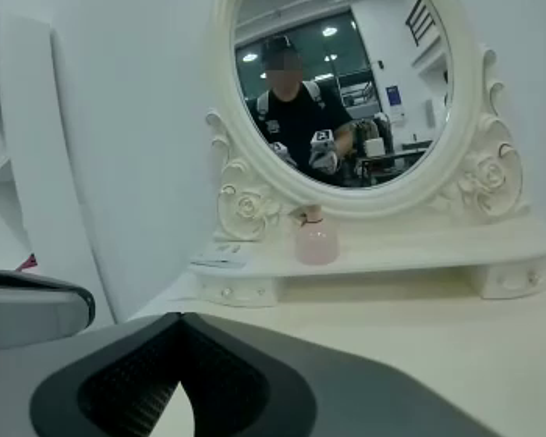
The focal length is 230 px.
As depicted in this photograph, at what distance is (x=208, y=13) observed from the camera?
1.444ft

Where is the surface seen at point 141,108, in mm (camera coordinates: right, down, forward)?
(-367, -328, 569)

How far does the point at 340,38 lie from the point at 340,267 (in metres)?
0.447

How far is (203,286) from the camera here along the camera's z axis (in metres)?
0.487

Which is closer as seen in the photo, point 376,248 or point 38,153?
point 376,248

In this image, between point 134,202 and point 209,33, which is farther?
point 134,202

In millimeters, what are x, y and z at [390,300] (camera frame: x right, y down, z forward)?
(222, 148, 441)

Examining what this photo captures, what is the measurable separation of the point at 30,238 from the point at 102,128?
1.567 feet

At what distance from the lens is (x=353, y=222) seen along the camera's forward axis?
49.5 centimetres

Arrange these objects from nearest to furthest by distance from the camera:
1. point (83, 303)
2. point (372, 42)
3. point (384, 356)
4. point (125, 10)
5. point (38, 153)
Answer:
point (83, 303) → point (384, 356) → point (372, 42) → point (125, 10) → point (38, 153)

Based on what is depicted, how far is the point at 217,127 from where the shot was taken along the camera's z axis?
496 millimetres

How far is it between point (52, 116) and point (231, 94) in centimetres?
77.7

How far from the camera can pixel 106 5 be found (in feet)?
1.589

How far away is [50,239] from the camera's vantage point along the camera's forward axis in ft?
1.966

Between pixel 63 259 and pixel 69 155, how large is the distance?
435 mm

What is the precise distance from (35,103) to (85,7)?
442 mm

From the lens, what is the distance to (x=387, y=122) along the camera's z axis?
0.468m

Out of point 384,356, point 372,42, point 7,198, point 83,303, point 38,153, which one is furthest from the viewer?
point 7,198

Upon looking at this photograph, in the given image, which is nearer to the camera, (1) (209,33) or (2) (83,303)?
(2) (83,303)

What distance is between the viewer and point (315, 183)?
497 mm

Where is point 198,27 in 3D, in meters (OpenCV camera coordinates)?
(-0.147, -0.470, 0.457)

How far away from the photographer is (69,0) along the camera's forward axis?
0.493m

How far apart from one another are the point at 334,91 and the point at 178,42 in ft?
1.337
